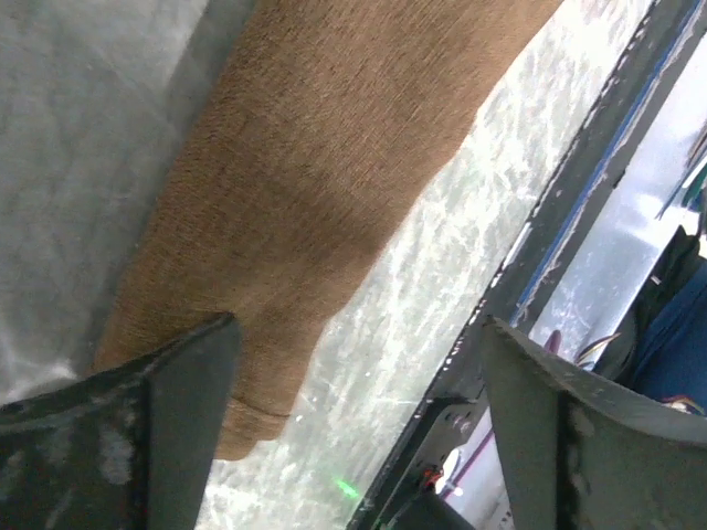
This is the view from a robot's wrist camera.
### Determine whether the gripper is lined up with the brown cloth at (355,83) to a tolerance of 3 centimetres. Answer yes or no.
no

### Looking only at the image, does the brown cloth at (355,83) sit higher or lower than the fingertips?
higher

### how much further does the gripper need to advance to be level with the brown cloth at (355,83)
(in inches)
1.6 inches

